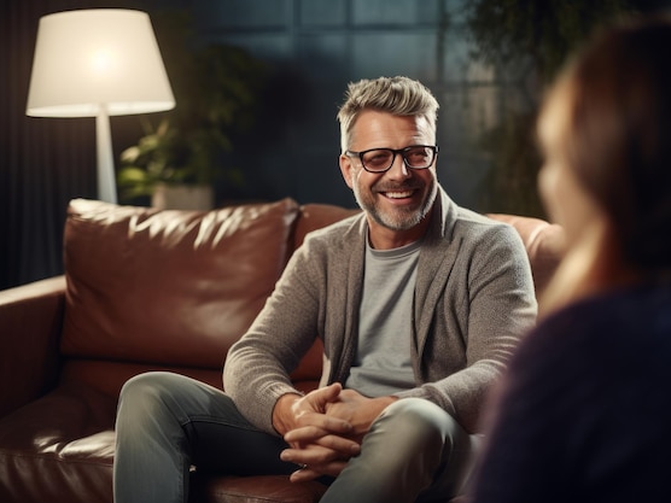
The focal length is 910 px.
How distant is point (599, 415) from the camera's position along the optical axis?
620 millimetres

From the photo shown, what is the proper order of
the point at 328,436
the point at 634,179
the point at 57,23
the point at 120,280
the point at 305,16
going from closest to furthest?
1. the point at 634,179
2. the point at 328,436
3. the point at 120,280
4. the point at 57,23
5. the point at 305,16

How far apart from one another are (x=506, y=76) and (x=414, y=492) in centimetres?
311

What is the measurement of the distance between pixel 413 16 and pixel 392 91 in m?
2.69

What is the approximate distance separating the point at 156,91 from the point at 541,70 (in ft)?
5.63

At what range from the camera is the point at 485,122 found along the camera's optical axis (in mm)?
4314

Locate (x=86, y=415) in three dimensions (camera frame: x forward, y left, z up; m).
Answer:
(2.13, 0.58, -0.38)

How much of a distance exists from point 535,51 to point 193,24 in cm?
180

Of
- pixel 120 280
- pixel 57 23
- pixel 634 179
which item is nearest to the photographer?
pixel 634 179

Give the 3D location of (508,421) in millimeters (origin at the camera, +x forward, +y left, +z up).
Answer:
(658, -125, -123)

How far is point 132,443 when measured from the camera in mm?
1625

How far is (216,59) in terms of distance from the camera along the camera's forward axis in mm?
4197

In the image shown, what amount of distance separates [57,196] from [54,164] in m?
0.14

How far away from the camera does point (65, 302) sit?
243cm

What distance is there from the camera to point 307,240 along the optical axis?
199 cm

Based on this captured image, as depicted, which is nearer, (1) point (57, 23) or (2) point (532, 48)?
(1) point (57, 23)

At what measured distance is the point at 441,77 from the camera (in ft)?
14.4

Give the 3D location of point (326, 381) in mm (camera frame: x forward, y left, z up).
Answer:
(1873, 19, -268)

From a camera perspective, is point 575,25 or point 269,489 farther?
point 575,25

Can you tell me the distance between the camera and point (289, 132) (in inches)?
183

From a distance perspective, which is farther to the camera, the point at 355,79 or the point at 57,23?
the point at 355,79

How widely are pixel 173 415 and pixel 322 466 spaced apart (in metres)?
0.31

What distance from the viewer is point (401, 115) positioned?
6.01ft
